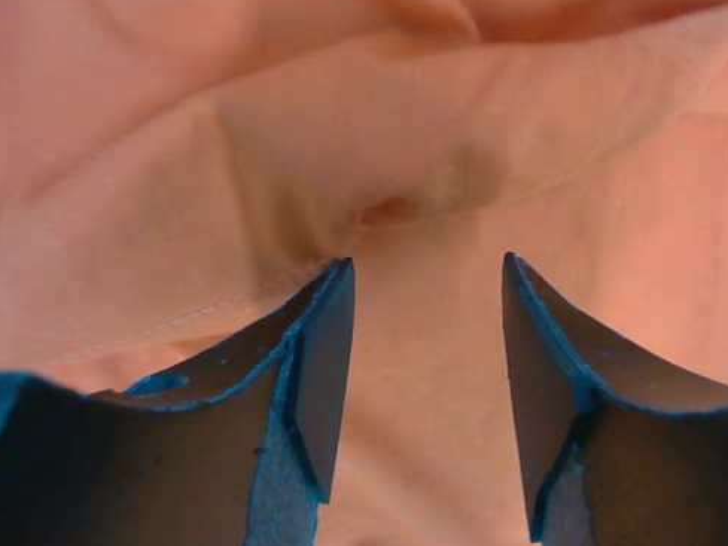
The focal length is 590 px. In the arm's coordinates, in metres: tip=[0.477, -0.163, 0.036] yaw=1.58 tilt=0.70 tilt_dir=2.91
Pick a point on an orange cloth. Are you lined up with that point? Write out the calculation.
Orange cloth: pixel (247, 63)
Spot straight below the gripper: (415, 253)
Offset right in the image ~ -0.042 m
Offset up in the image ~ 0.052 m
Image right, in the arm's axes = (cos(yaw), sin(yaw)) = (cos(1.58), sin(1.58)) = (-0.009, 1.000)
Image up, in the arm's axes = (-sin(yaw), cos(yaw)) = (-1.000, -0.009)
Move = offset right * image right + offset up * image up = -0.042 * (-0.009, 1.000) + 0.052 * (-1.000, -0.009) = (-0.052, -0.042) m
New position = tip + move = (0.477, -0.163) + (-0.052, -0.042) = (0.425, -0.205) m
Length of the move = sqrt((-0.052)**2 + (-0.042)**2) = 0.067 m
Lined up (within 0.02 m)? 0.067 >= 0.02, so no
